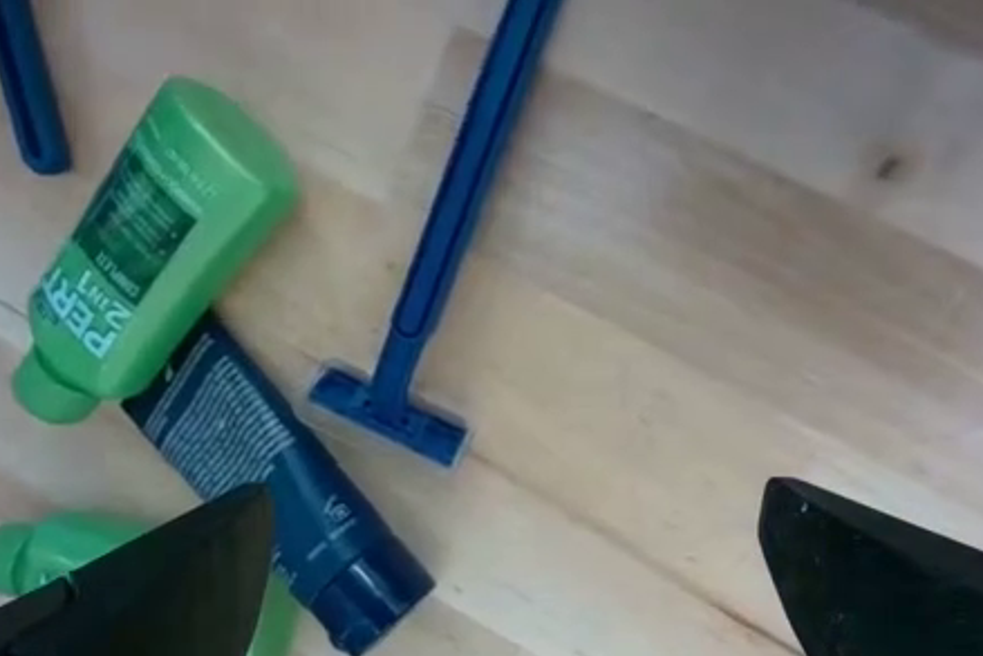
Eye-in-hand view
The TCP must translate sideways to align with the green tube near column 151, row 231, by 8 cm left.
Seen from the hand camera, aiming at the blue razor near column 451, row 245 calls for a shift up.
In camera coordinates, the green tube near column 151, row 231 has a depth of 16 cm.
The remaining forward travel before the fingers are even with the blue razor near column 451, row 245 is 7 cm.
